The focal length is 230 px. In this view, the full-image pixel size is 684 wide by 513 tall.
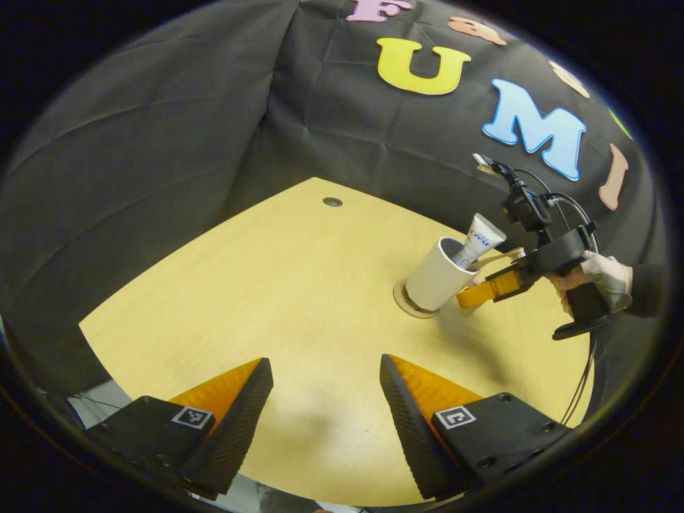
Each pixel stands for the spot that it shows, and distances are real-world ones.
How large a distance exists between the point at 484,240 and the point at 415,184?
592 mm

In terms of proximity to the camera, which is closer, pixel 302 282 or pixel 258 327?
pixel 258 327

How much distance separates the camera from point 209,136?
660 millimetres

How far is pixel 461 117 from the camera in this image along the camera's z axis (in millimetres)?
593

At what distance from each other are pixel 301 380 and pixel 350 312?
0.16m

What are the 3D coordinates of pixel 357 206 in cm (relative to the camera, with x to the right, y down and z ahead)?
(5.0, -18.4, 71.7)

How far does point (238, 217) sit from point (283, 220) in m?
0.12

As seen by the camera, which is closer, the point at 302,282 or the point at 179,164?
the point at 302,282

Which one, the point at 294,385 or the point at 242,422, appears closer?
the point at 242,422

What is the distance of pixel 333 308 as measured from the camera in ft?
1.23

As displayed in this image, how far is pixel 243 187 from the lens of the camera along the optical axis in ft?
3.17

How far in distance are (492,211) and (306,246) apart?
0.70m

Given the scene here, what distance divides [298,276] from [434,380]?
345 millimetres

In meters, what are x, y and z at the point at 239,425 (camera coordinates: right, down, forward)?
(-0.045, 0.088, 0.068)

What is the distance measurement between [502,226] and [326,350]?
0.81 meters

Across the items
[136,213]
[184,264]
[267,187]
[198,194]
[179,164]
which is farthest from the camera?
[267,187]

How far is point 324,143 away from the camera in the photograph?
0.85 meters

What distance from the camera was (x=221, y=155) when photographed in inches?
29.99

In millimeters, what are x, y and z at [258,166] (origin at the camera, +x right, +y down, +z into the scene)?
(-405, -511, 994)

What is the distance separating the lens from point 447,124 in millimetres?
633

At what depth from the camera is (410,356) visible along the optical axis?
324mm

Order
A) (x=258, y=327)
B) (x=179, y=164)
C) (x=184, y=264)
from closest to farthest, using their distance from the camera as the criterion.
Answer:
(x=258, y=327) < (x=184, y=264) < (x=179, y=164)

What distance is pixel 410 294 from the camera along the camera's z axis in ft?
1.31
